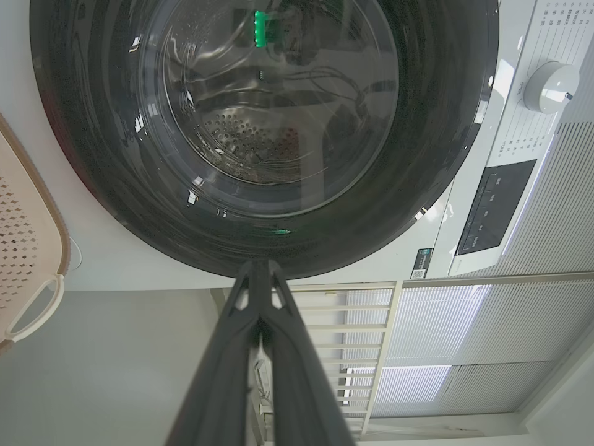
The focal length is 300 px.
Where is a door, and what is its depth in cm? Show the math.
Pixel: (449, 123)
Edge pixels: (57, 139), (474, 139)
Size in pixels = 474 - 57 = 417 px
Physical size ≈ 48.8 cm
Depth = focal length * physical size / size in pixels = 300 * 48.8 / 417 = 35.1 cm
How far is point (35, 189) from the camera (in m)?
0.41
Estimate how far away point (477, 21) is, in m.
0.27
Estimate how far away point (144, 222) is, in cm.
40.7
